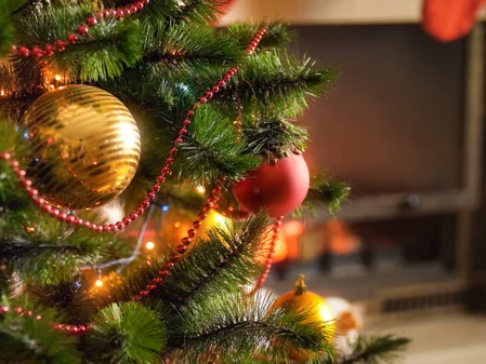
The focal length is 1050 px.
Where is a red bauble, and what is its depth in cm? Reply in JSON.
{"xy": [274, 187], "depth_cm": 80.6}
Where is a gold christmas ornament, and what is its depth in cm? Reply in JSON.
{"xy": [80, 146], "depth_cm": 71.2}
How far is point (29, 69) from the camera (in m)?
0.782
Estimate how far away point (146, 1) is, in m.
0.771
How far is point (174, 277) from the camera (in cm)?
77.5
